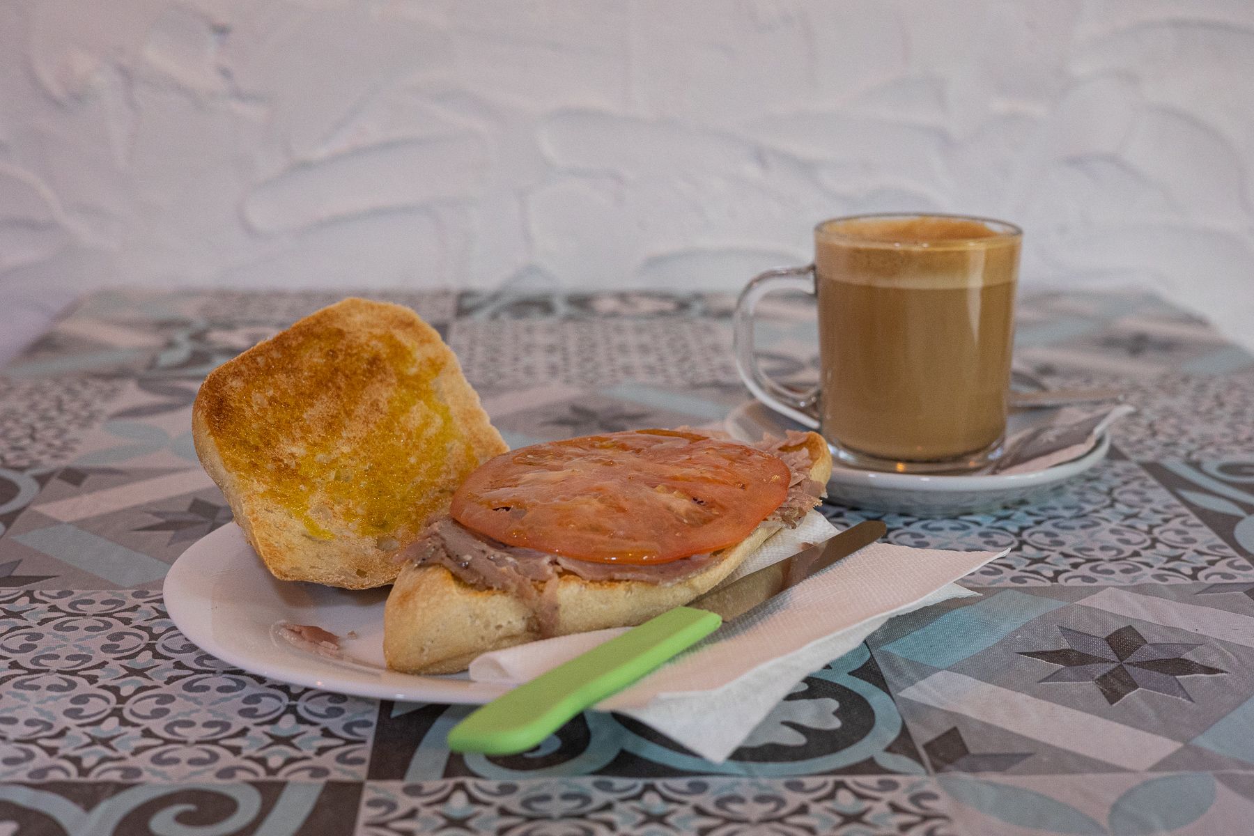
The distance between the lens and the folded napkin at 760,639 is 44.1 centimetres.
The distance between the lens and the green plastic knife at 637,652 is 41.5 centimetres.
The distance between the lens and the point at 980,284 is 58.3 centimetres.
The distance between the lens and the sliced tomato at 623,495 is 46.3 centimetres.
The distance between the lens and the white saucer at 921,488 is 56.0 centimetres.
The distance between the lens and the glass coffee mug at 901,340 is 59.1 centimetres.
